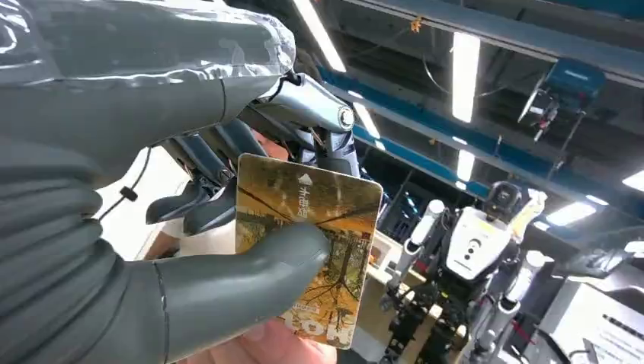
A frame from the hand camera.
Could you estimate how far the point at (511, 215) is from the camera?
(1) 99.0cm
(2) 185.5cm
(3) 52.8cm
(2) 185.5cm

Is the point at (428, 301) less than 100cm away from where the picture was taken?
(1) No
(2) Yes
(1) No

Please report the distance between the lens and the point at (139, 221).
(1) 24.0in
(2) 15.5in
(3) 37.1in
(1) 24.0in

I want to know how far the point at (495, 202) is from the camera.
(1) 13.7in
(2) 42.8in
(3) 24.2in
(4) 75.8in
(4) 75.8in

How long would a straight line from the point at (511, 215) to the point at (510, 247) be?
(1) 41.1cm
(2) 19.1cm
(2) 19.1cm

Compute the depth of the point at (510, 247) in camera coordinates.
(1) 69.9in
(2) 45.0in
(1) 69.9in

